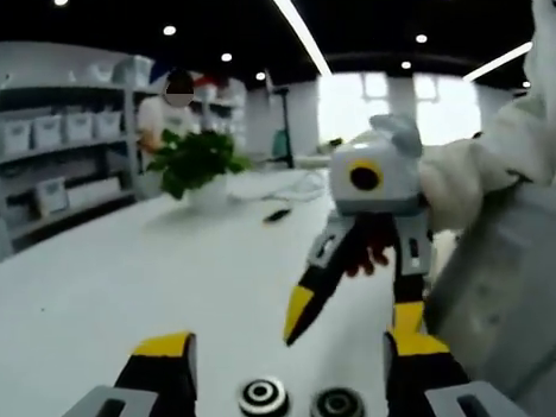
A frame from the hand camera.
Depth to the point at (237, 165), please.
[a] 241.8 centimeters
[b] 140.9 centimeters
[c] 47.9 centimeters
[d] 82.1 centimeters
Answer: d
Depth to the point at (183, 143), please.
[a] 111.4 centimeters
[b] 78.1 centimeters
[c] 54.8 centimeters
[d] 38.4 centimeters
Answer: b
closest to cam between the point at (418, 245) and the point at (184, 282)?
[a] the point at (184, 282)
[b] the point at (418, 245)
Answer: b
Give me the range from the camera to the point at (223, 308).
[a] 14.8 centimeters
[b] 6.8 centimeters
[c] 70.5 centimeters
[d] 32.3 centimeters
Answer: d
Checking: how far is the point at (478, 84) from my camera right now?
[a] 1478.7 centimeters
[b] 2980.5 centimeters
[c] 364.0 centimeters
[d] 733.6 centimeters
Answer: c
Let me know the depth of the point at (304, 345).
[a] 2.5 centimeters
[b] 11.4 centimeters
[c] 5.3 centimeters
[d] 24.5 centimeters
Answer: d
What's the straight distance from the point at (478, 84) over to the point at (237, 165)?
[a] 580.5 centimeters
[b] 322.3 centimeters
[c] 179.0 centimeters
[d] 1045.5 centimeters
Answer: a
